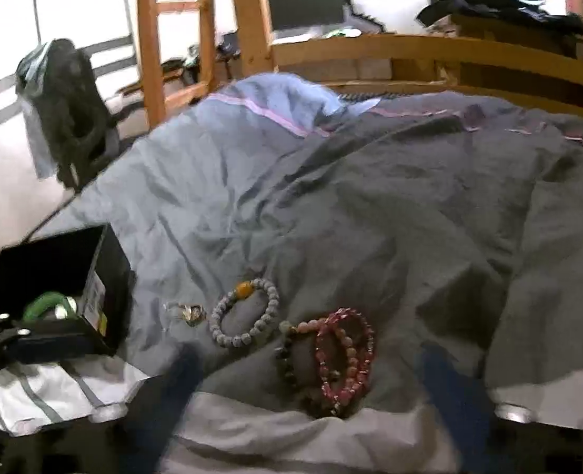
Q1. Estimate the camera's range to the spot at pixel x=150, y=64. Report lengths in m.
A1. I'd say 0.659 metres.

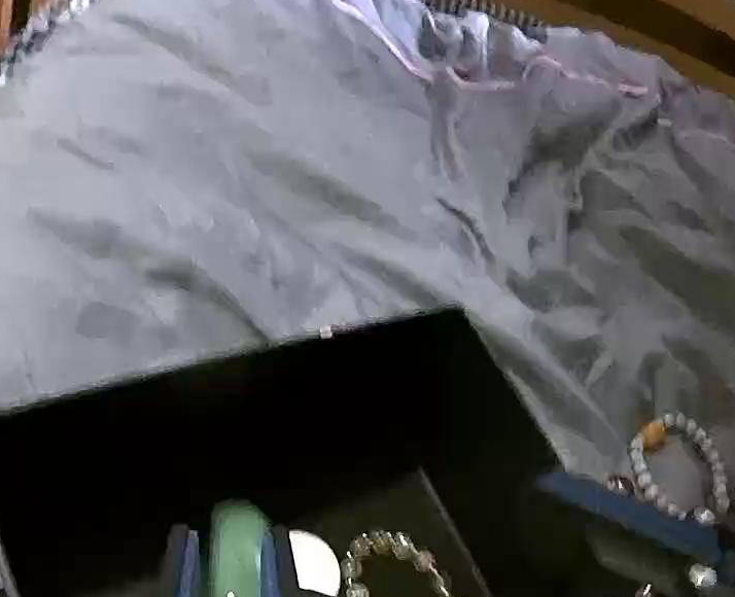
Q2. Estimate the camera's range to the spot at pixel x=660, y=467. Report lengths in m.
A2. I'd say 0.304 metres.

